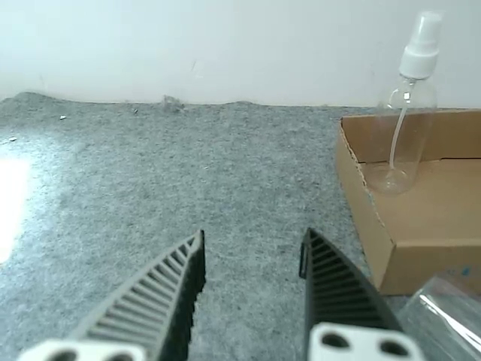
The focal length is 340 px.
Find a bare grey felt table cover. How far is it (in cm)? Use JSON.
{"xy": [151, 166], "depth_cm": 45.2}
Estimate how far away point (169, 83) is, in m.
0.595
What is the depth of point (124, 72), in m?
0.595
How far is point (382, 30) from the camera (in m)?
0.473
